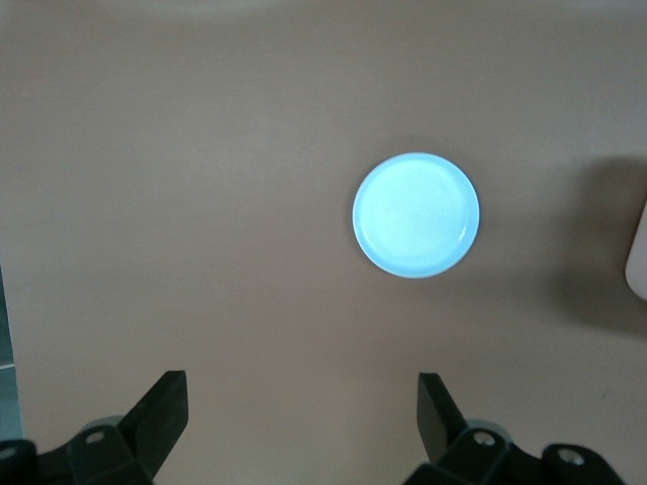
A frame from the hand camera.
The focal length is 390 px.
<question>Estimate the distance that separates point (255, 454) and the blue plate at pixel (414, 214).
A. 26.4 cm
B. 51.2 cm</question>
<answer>B.</answer>
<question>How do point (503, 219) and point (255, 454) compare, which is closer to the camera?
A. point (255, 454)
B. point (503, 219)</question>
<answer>B.</answer>
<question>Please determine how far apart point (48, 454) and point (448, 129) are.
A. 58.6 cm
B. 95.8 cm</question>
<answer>A.</answer>
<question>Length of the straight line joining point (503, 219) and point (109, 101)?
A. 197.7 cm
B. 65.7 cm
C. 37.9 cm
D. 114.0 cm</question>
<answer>B.</answer>
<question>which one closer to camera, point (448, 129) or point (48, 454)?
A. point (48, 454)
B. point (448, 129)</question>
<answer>A.</answer>
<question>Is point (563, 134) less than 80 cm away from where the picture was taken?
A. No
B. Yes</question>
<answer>B.</answer>
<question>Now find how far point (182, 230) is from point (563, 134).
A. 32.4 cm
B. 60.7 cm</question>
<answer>B.</answer>
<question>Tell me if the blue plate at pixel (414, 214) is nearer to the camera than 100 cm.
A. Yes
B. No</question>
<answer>A.</answer>
